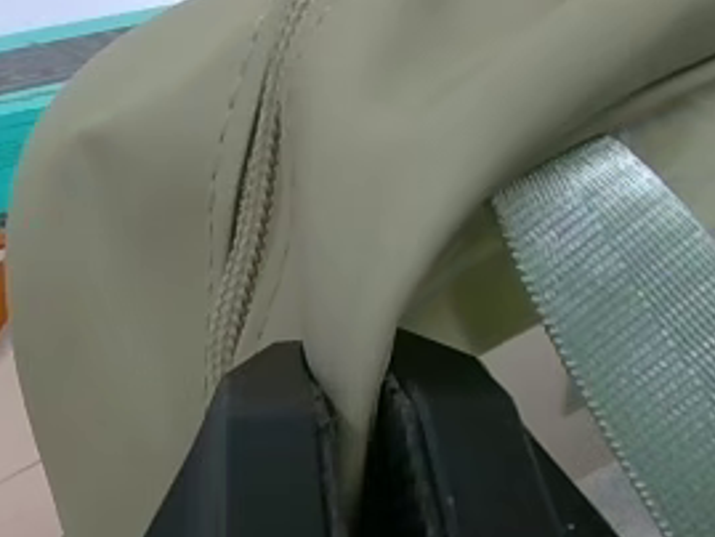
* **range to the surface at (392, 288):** 8.8 centimetres
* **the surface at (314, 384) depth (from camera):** 8.7 centimetres
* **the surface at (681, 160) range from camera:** 10.3 centimetres
